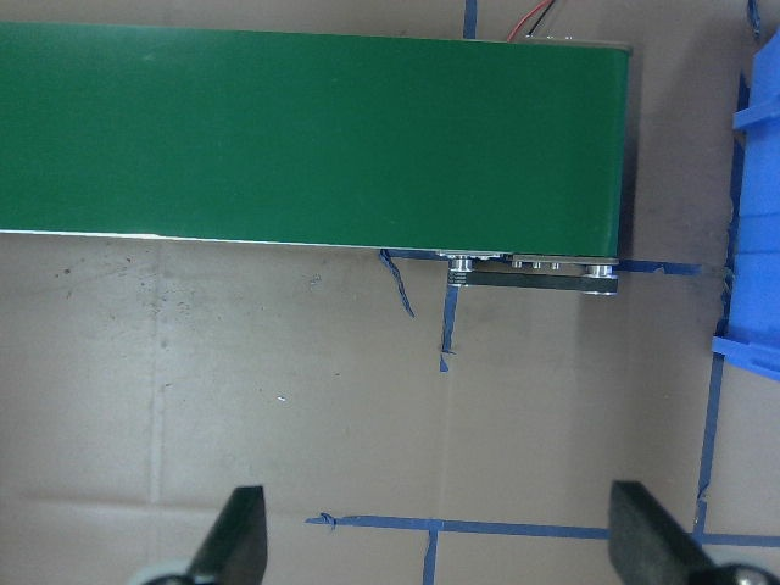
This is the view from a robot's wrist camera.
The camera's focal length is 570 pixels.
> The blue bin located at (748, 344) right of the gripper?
Yes.
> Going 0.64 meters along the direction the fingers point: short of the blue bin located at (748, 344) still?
No.
